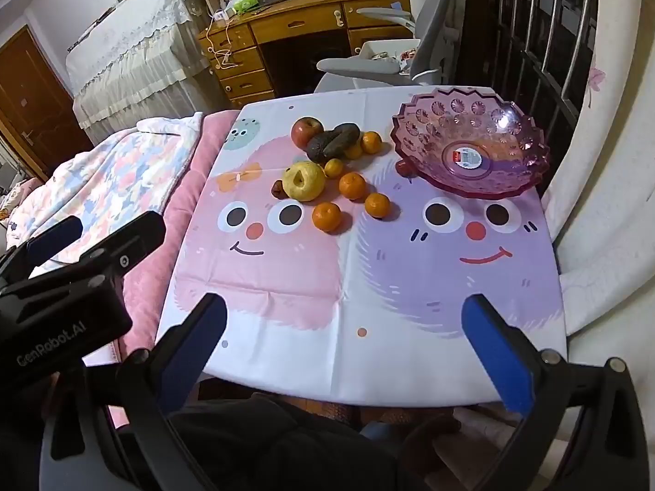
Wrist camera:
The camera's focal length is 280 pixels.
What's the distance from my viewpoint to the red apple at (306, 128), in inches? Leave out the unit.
20.5
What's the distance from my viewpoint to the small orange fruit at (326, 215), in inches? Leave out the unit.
16.9
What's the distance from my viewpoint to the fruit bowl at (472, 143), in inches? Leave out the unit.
19.4
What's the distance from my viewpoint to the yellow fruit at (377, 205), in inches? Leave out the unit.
16.8
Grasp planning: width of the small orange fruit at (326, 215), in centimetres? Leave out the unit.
4.5
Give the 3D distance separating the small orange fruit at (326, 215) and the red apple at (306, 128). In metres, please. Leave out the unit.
0.194
